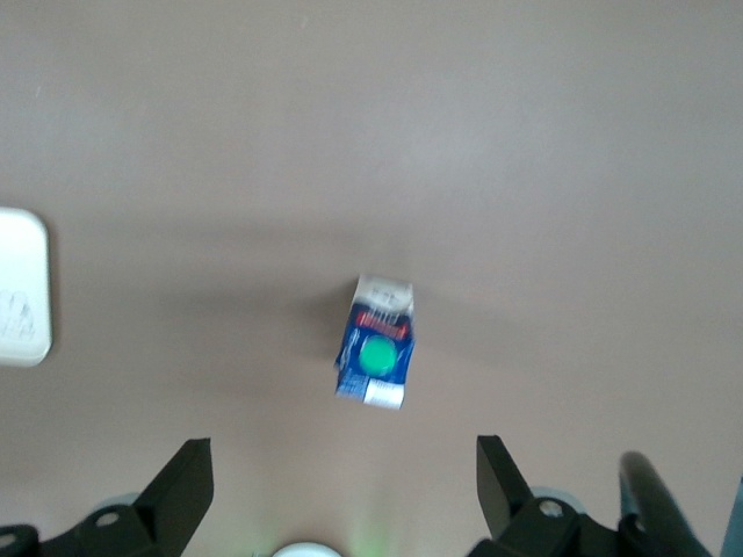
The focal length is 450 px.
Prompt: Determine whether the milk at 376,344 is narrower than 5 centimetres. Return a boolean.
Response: False

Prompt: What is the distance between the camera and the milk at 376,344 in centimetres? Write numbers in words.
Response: Forty-four centimetres.

